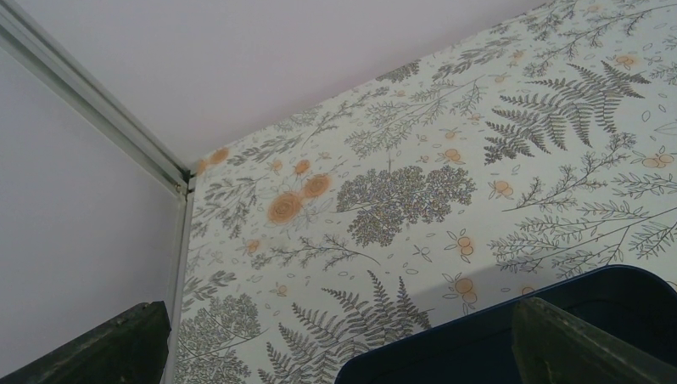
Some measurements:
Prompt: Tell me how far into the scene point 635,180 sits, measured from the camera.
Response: It's roughly 27.5 centimeters from the lens.

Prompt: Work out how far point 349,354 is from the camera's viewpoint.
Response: Approximately 27.4 centimeters.

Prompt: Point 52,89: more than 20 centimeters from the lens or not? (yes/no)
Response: Yes.

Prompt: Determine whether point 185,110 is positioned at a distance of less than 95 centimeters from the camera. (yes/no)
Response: Yes.

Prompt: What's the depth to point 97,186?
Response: Its depth is about 39.1 centimeters.

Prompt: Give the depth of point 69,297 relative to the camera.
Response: The depth is 31.7 centimeters.

